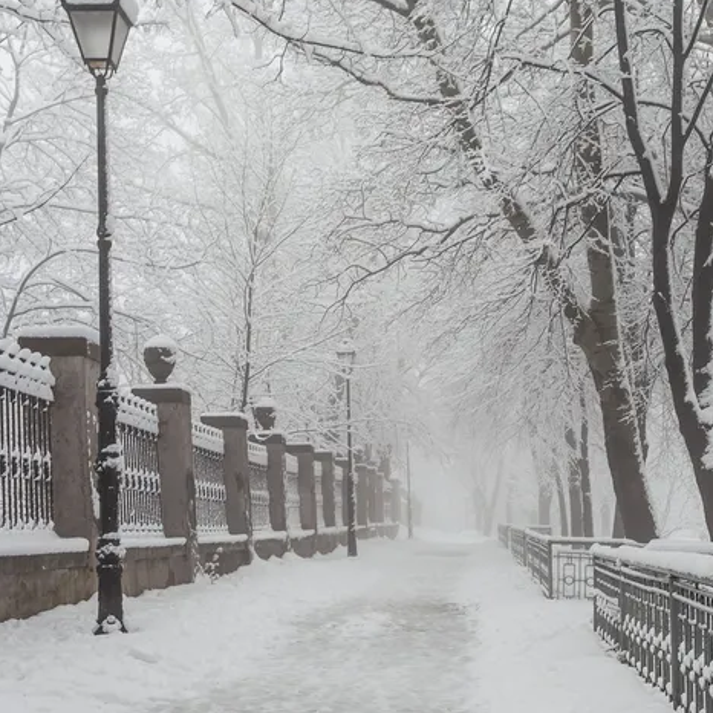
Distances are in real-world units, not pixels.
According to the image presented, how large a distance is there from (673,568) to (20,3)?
1082 cm

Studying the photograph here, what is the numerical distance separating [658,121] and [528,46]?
85.1 inches

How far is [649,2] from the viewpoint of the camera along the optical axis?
13667 mm

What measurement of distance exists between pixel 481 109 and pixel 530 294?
10.3 feet

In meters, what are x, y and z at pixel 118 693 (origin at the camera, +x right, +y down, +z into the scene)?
(-1.56, 2.21, 7.47)

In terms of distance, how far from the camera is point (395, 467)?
221 feet

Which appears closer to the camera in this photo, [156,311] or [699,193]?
[699,193]

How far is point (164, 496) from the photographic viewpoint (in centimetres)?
1496

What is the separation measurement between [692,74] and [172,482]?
8707 millimetres

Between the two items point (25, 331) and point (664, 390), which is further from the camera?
point (664, 390)

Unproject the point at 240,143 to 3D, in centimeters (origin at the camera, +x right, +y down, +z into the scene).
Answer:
(-268, -495, 2628)

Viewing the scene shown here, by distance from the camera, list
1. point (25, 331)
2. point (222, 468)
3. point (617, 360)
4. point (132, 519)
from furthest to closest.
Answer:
point (222, 468)
point (617, 360)
point (132, 519)
point (25, 331)

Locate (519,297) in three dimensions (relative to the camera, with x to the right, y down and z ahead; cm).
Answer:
(257, -93, 1789)

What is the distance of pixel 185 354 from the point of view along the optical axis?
2621cm

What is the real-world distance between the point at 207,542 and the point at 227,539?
1.39 metres

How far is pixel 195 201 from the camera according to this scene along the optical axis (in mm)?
25466

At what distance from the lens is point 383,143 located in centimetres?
1595

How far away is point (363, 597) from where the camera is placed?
16303mm

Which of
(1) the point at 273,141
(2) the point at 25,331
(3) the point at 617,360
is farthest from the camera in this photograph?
(1) the point at 273,141

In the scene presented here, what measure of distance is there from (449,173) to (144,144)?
26.0 ft

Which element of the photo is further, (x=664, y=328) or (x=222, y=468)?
(x=222, y=468)

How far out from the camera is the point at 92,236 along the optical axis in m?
25.6

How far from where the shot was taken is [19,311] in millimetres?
19945
